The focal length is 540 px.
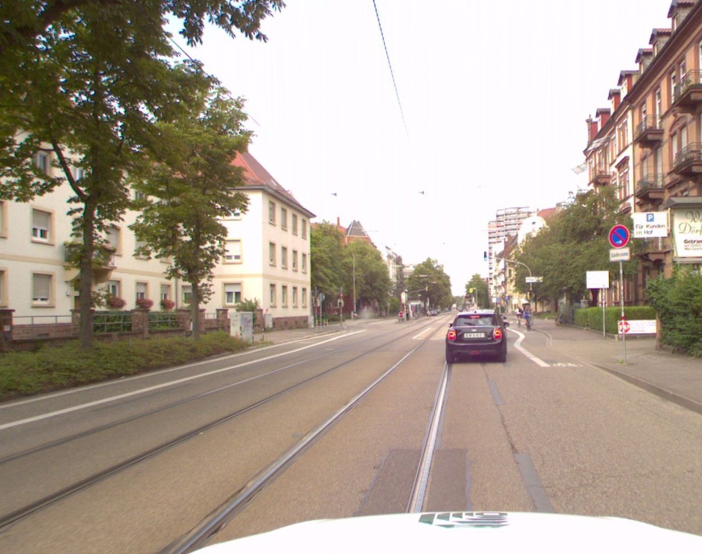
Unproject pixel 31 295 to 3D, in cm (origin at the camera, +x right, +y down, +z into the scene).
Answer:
(-1420, 95, 2845)

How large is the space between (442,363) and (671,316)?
22.5 ft

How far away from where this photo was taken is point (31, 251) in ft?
93.8

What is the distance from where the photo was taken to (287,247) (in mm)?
45395

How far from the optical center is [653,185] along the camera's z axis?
102 ft

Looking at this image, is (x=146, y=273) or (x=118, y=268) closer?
(x=118, y=268)

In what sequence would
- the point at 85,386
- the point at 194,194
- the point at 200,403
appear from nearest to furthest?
the point at 200,403 < the point at 85,386 < the point at 194,194

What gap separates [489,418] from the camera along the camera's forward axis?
7229 millimetres

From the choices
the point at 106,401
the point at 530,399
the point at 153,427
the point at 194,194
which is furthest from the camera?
the point at 194,194

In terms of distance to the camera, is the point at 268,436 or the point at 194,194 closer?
the point at 268,436

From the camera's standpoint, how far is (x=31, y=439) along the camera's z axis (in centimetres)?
767

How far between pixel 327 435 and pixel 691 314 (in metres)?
10.9

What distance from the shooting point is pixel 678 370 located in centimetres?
1091

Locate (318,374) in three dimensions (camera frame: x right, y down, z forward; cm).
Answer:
(-68, 239, 1370)

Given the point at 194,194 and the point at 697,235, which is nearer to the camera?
the point at 697,235

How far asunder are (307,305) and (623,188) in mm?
28777

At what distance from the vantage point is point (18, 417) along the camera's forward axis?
32.1ft

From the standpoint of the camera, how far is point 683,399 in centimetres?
786

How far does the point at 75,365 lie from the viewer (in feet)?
45.5

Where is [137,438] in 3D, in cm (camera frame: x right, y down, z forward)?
(-252, 198, 726)

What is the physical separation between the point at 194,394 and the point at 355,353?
370 inches

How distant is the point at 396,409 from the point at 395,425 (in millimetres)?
1169

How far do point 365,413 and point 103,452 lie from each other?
3252 mm
